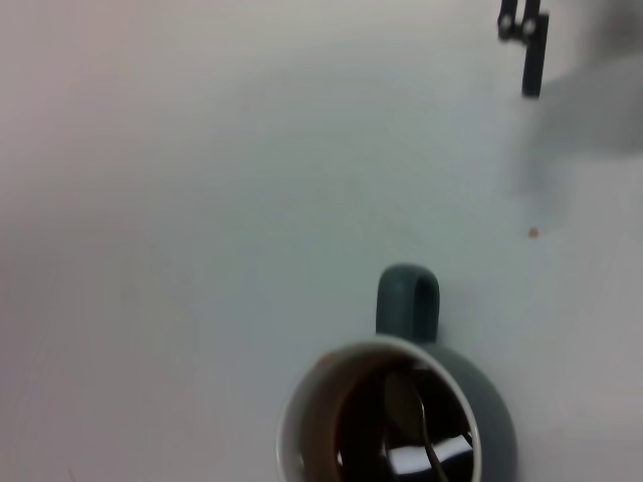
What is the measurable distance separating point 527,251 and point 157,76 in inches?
11.06

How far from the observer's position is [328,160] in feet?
1.21

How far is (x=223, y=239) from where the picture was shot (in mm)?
380

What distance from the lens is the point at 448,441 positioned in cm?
28.6

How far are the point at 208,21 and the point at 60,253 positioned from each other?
0.19 metres

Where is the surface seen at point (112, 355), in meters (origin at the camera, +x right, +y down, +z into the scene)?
(-0.128, 0.071, 0.388)

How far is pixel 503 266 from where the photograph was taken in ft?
1.03

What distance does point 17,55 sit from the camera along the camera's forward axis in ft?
1.63

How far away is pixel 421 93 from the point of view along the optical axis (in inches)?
14.07

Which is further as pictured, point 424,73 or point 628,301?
point 424,73

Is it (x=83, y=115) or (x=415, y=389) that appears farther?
(x=83, y=115)

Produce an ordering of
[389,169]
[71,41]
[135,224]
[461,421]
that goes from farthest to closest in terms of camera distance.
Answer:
1. [71,41]
2. [135,224]
3. [389,169]
4. [461,421]

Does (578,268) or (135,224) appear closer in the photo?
(578,268)

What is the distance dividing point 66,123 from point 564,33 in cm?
34.2

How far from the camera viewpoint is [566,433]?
0.929 feet

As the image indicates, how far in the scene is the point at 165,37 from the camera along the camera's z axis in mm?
444

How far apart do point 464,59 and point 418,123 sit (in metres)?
0.04

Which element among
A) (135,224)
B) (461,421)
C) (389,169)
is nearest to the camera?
(461,421)

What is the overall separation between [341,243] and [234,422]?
4.62 inches

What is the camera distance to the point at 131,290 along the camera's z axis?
0.40 meters

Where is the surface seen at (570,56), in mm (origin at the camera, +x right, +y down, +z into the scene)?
(137, -100, 331)

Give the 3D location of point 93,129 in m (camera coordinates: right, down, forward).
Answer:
(-0.160, -0.083, 0.446)

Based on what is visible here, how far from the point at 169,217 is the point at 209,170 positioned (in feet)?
0.13
